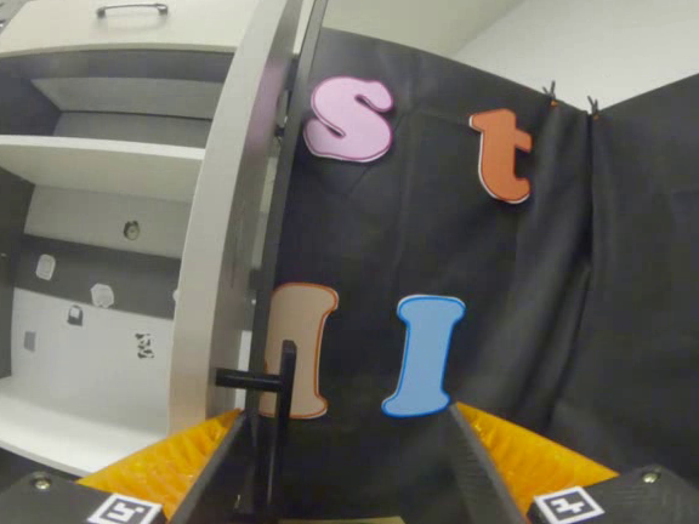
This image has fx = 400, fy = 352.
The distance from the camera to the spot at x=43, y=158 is 0.402 m.
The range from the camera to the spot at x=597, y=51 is 0.896 m.
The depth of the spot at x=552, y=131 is 0.846 m.
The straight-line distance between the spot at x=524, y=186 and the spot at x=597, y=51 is 0.692 m.
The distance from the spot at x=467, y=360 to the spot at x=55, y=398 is 0.895 m.
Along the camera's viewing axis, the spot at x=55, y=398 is 0.571 m out.
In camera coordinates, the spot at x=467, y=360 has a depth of 0.832 m.
